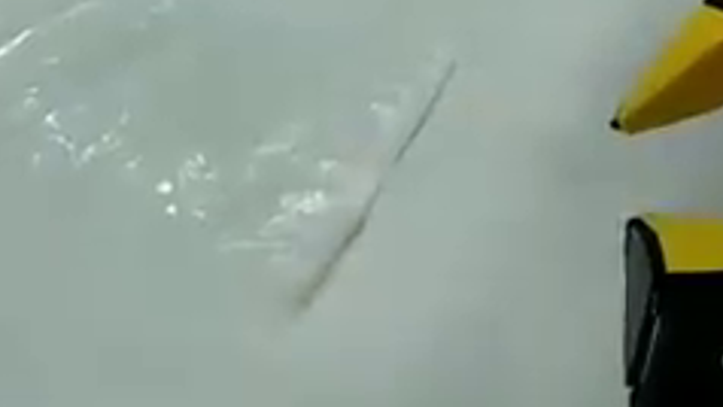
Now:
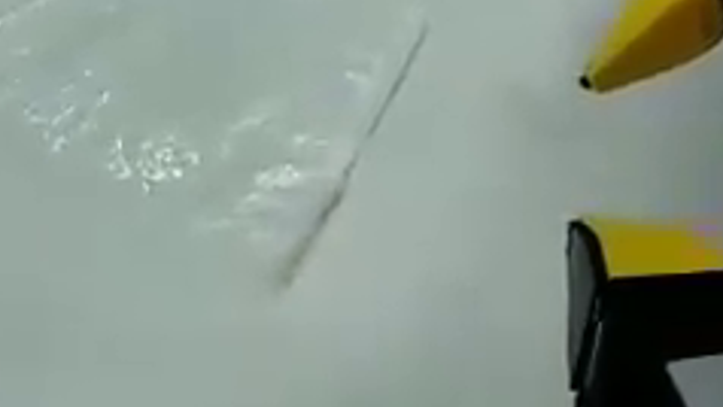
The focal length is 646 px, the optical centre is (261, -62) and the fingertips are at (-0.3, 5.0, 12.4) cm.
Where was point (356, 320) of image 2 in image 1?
[375, 345]
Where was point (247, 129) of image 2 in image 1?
[273, 153]
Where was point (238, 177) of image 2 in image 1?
[262, 200]
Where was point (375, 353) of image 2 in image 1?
[392, 378]
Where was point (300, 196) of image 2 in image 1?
[323, 223]
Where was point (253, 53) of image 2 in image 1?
[281, 78]
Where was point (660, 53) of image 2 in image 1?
[691, 98]
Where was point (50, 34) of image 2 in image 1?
[79, 46]
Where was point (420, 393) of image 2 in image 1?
out of view
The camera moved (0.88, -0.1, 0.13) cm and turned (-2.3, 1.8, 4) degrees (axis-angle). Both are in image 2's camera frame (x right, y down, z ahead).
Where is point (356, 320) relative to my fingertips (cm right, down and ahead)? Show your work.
Same point in image 1: (375, 345)
Lens distortion: too large to triangulate
Depth by eye ≈ 17.2 cm
Right of the camera ≈ 2.9 cm
Down from the camera ≈ 11.7 cm
From the fingertips = (right, down, depth) - fingertips = (2.9, 11.7, 17.2) - (-0.3, 5.0, 12.4) = (3.2, 6.7, 4.8) cm
Is that point where the fingertips would close? no
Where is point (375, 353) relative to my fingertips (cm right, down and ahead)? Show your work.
Same point in image 1: (392, 378)
Lens distortion: too large to triangulate
Depth by eye ≈ 16.0 cm
Right of the camera ≈ 3.4 cm
Down from the camera ≈ 12.3 cm
From the fingertips = (right, down, depth) - fingertips = (3.4, 12.3, 16.0) - (-0.3, 5.0, 12.4) = (3.7, 7.3, 3.6) cm
Is that point where the fingertips would close? no
